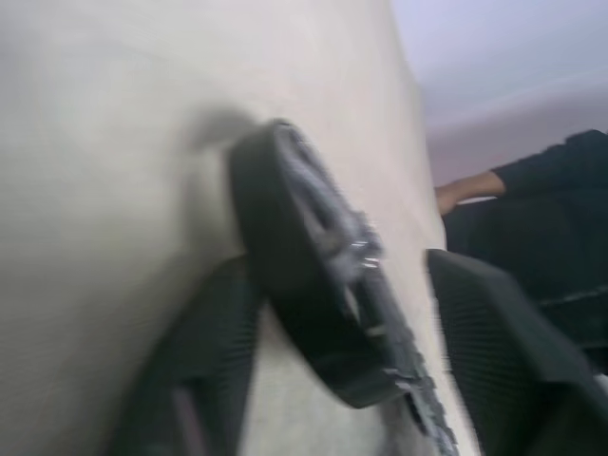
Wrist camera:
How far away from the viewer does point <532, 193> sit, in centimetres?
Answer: Around 78.9 centimetres.
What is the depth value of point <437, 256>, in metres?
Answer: Looks like 0.098 metres.
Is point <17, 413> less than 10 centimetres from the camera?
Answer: Yep
